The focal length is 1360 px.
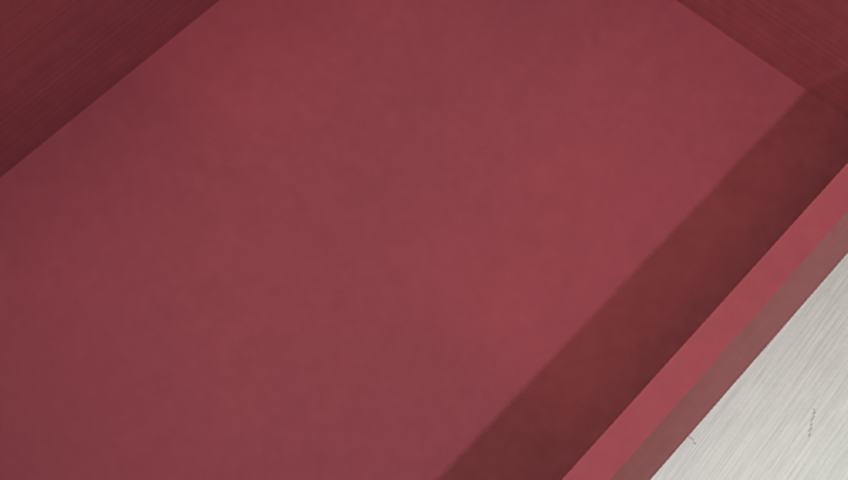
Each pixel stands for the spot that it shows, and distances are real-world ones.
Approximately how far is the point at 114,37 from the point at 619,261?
5.52 inches

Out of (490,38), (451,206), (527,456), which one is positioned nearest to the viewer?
(527,456)

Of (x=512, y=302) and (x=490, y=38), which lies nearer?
(x=512, y=302)

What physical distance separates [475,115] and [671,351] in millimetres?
81

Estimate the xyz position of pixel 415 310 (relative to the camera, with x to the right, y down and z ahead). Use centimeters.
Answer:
(-0.2, 1.7, 33.3)

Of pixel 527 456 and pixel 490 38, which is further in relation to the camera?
pixel 490 38

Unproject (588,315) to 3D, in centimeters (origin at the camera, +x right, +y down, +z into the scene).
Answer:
(4.0, 1.8, 33.2)

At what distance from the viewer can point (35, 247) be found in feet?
1.114

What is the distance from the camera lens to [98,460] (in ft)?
1.031

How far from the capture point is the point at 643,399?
0.254m

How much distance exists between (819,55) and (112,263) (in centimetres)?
18.7

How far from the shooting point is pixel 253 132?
0.356m

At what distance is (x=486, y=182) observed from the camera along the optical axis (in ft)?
1.147

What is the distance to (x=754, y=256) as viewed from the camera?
0.340m

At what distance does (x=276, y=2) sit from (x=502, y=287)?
10.5 centimetres

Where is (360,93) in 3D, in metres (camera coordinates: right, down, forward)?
(-0.017, -0.039, 0.362)

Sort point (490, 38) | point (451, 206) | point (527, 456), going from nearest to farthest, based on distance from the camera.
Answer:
point (527, 456) < point (451, 206) < point (490, 38)

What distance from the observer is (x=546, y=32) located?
37.1cm

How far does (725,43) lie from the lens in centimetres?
37.0

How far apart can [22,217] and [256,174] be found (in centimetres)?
6.0

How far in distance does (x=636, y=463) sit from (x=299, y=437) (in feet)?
0.286

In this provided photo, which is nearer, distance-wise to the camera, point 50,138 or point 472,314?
point 472,314

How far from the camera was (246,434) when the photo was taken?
0.318 metres
